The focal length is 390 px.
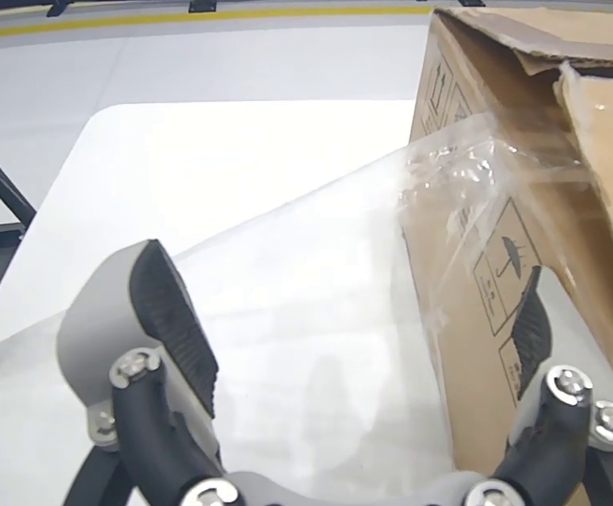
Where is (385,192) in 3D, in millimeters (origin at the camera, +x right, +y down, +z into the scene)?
(72, -55, 345)

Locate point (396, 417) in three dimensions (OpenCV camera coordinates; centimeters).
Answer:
(5.6, 10.2, 23.2)

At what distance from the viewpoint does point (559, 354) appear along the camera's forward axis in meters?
0.085

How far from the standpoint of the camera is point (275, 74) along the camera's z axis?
5.517ft

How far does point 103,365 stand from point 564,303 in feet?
0.388

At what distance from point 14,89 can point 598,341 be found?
7.003 ft

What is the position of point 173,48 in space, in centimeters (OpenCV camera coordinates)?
(-61.8, -94.6, 183.2)

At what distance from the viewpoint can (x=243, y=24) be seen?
1.974 metres

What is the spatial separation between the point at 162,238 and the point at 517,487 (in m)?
0.314

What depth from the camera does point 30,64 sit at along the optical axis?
5.845 ft

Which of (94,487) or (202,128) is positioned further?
(202,128)

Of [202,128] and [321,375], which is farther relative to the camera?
[202,128]

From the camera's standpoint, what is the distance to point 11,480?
22.5 cm

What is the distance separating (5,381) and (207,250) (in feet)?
0.506

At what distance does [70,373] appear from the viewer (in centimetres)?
9.2

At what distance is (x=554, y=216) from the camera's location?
0.116 meters

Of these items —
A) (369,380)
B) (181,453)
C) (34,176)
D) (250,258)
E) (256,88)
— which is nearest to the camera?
(181,453)

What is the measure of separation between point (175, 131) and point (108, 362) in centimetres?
36.6

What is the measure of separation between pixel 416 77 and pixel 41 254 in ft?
5.469

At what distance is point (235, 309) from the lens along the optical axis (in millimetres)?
285

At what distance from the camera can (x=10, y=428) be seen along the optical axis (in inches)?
9.59

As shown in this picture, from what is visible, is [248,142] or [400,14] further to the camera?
[400,14]

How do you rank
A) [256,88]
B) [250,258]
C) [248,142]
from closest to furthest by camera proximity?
1. [250,258]
2. [248,142]
3. [256,88]
